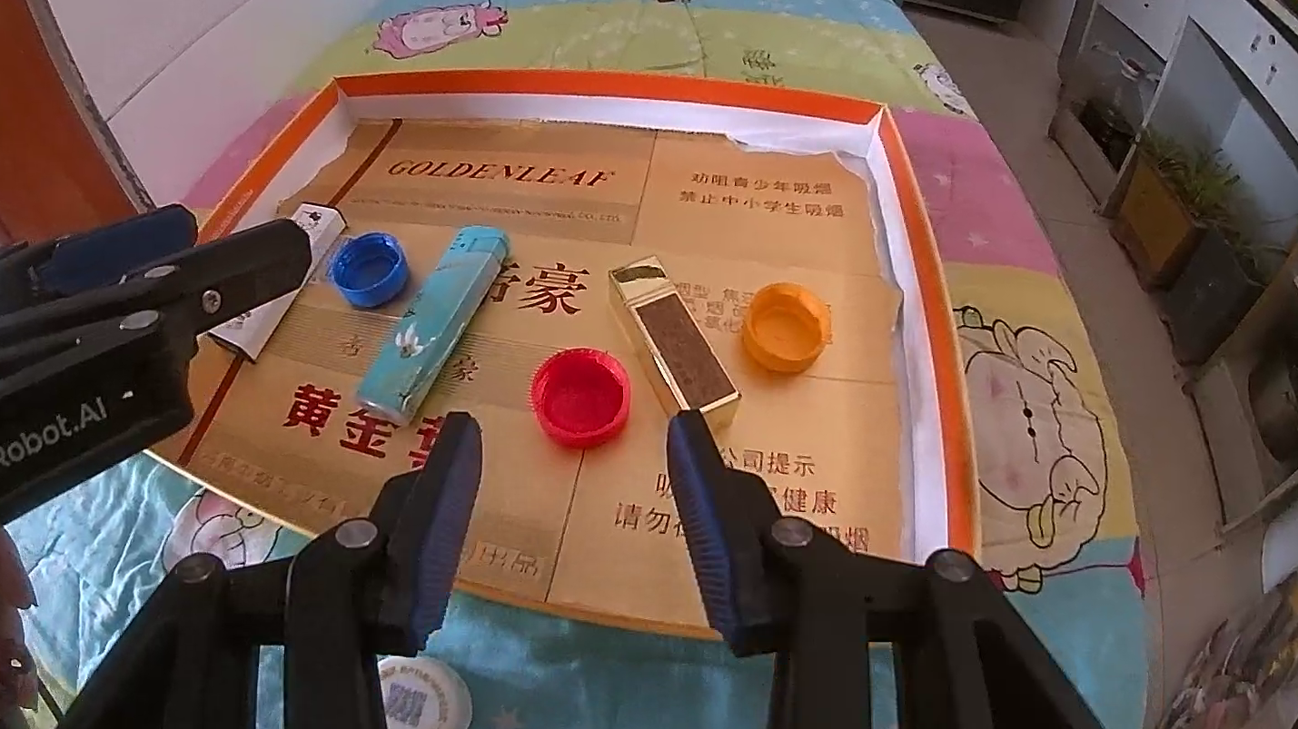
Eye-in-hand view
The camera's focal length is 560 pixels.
Input: If a strip of tape covers one side edge of the picture far enough to hide the blue bottle cap at (369, 268) but not the gold lighter at (687, 375), which edge is it on: right or left?
a. left
b. right
Output: a. left
Input: Which way should the teal lighter at (404, 370) slide to reach the farther side edge of the photo, right or left?
a. left
b. right
Output: b. right
Input: If the gold lighter at (687, 375) drifted to the left in the image, would it gain clearance from the blue bottle cap at (369, 268)?
a. no
b. yes
Output: a. no
Input: Say someone nudges the teal lighter at (404, 370) straight toward the middle of the picture. Would it slide left or right?
a. left
b. right
Output: b. right
